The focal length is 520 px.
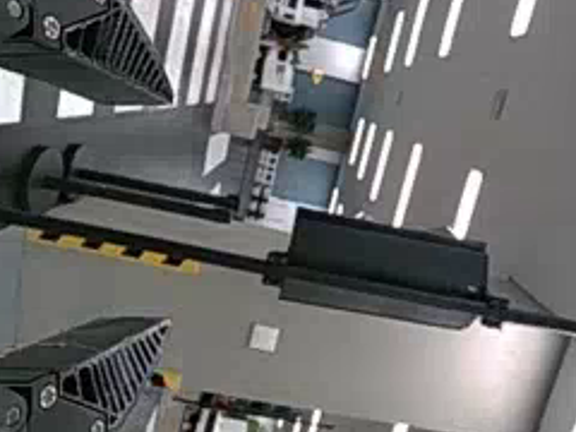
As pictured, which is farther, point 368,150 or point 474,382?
point 368,150

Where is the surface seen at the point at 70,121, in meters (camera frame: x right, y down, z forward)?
(-1.014, -0.450, 2.568)

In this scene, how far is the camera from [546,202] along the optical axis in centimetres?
295.8

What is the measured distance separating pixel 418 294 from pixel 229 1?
4807 millimetres

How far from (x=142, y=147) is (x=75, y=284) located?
1517mm

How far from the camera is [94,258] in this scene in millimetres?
2447

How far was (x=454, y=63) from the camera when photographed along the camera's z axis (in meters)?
5.390

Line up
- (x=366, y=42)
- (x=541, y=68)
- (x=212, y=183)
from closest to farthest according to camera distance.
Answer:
(x=541, y=68) → (x=212, y=183) → (x=366, y=42)

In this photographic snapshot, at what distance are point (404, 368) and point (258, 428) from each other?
19.559 ft

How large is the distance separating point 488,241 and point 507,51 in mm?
1589

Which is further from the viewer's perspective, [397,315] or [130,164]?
[130,164]

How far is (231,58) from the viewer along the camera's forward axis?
6.387 m

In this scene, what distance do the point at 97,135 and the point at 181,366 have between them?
1.319 meters

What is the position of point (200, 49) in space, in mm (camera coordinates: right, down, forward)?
(-776, -1510, 4783)

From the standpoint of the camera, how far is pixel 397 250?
1753mm

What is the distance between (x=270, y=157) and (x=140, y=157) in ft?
16.222

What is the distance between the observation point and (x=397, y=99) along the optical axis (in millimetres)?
7921

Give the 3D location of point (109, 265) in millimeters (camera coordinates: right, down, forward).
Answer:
(-798, 222, 2451)

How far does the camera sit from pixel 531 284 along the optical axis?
9.648ft

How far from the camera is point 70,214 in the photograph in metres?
2.516

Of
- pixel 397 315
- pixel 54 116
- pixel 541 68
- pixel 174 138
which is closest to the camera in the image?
pixel 397 315

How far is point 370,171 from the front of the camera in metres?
8.340

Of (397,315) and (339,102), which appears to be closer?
(397,315)
